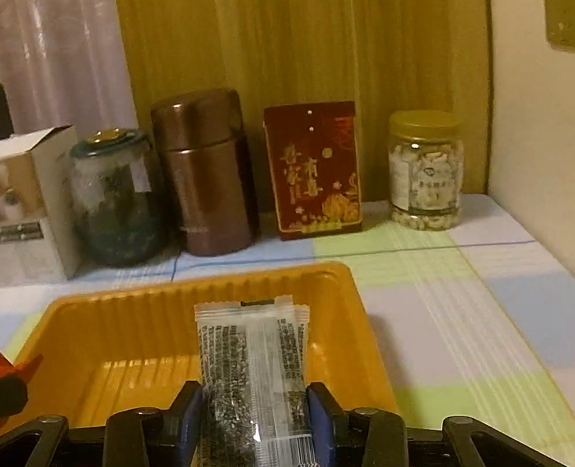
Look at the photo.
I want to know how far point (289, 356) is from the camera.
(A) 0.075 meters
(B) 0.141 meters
B
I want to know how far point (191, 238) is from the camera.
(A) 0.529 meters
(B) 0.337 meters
A
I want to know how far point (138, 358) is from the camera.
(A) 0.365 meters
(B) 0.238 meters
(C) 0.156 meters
A
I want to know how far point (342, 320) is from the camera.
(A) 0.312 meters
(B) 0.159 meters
A
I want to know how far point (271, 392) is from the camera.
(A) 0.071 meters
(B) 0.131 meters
B
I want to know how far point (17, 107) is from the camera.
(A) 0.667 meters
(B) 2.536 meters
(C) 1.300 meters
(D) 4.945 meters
C
